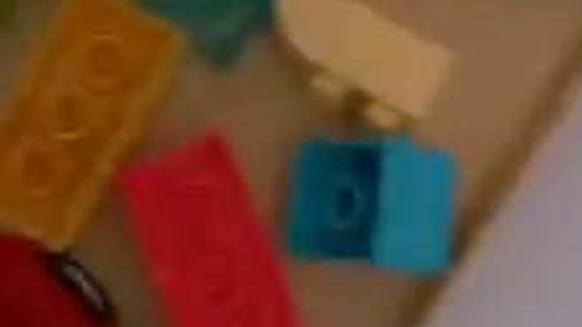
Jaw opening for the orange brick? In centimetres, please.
3.4 cm wide.
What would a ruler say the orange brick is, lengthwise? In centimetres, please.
Around 6.5 cm long.
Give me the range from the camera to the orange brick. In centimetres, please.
Its depth is about 26.1 cm.
